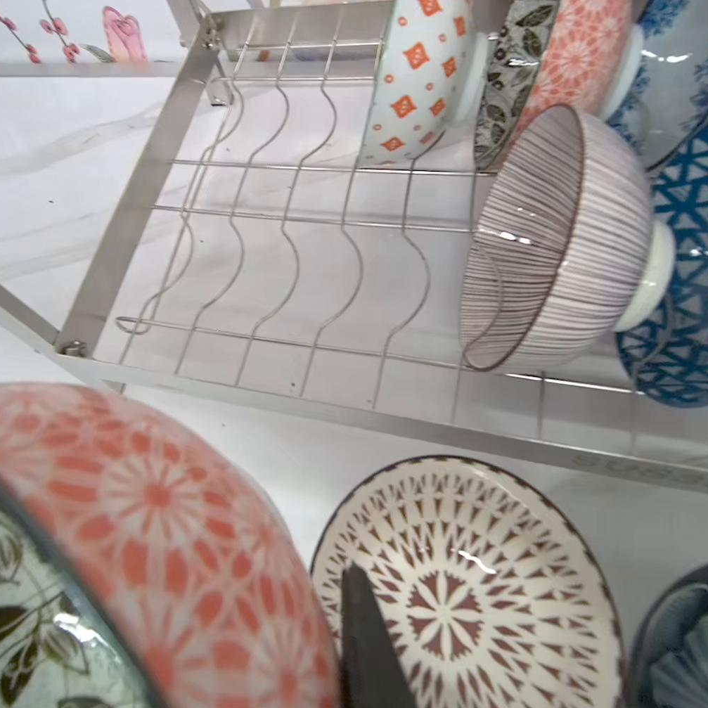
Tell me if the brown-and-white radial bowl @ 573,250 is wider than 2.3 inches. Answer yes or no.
yes
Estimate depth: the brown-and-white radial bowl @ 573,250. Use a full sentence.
The brown-and-white radial bowl @ 573,250 has a depth from the camera of 16.0 centimeters.
